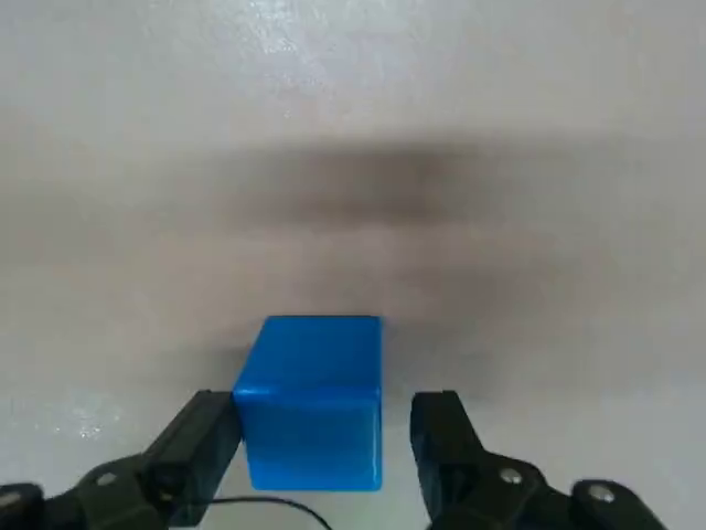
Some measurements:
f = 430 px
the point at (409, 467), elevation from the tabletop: 0.000m
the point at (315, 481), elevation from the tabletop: 0.050m
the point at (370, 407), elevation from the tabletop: 0.050m
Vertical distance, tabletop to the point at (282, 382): 0.045m
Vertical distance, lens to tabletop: 0.158m
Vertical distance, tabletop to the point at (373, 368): 0.037m
